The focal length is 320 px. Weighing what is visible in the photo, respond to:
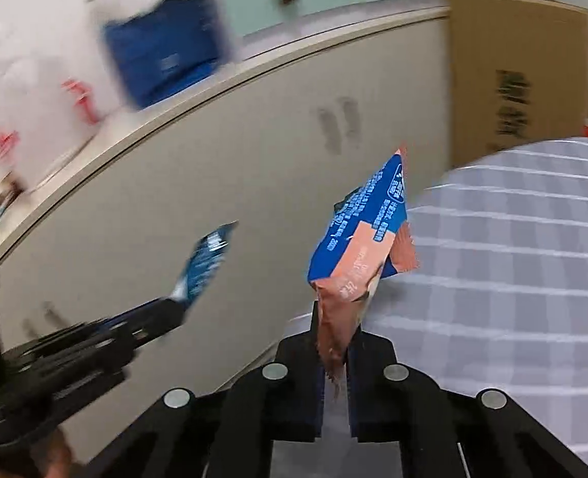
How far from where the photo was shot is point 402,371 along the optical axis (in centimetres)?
7.5

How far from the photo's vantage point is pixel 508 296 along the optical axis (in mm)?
156

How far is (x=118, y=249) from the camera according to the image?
528 millimetres

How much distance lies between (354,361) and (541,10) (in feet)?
3.038

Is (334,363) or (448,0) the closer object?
(334,363)

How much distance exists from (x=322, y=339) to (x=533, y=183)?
242 millimetres

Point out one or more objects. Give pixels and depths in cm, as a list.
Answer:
- blue-and-pink snack packet (364, 244): 9.6 cm

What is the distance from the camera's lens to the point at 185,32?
0.544 metres

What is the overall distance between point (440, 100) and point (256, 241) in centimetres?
75.1

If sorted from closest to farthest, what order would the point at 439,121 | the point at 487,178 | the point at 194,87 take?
the point at 487,178
the point at 194,87
the point at 439,121

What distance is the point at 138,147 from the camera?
477 mm

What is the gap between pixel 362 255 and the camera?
3.72 inches

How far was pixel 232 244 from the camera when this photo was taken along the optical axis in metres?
0.685

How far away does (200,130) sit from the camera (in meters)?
0.530

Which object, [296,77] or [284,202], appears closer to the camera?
[296,77]

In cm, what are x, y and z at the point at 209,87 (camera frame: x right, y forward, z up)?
(-15.9, 50.9, 26.9)

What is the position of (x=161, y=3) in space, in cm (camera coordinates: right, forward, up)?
(-28.3, 45.6, 45.6)

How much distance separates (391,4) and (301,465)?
3.409 feet
